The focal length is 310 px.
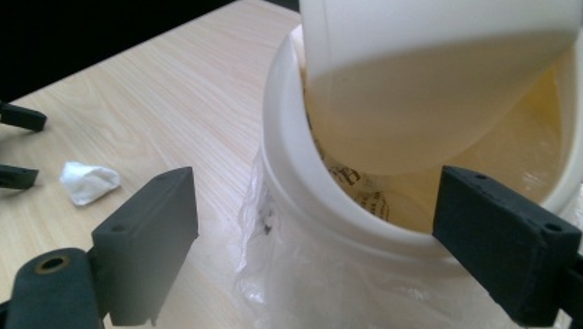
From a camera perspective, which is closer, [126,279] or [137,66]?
[126,279]

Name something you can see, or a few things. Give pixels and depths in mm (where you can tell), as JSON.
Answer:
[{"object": "white bowl", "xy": [328, 200], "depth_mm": 107}, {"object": "wooden table", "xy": [171, 106], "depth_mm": 384}, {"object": "clear plastic bag", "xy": [328, 292]}, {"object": "small white paper wad", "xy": [89, 183], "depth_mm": 274}, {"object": "cream lid", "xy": [442, 71], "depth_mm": 105}]

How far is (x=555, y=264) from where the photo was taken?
6.3cm

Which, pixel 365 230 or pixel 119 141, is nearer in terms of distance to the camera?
pixel 365 230

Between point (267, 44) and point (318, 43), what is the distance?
399mm

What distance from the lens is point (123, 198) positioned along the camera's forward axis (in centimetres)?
29.4

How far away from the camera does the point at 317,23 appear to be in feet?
0.326

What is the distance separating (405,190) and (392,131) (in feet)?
0.503

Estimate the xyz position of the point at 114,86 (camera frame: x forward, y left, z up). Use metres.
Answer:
(0.424, 0.246, 0.109)

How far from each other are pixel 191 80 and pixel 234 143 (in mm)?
146

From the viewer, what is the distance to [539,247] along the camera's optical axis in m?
0.062

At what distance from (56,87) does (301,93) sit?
0.478 m

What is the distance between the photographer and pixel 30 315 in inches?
1.92

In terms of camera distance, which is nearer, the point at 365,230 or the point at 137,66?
the point at 365,230

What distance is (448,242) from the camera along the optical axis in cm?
9.2

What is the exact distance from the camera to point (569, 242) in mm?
62

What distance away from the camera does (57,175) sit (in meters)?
0.320

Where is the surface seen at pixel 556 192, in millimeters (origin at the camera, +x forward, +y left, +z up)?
(103, -88, -9)
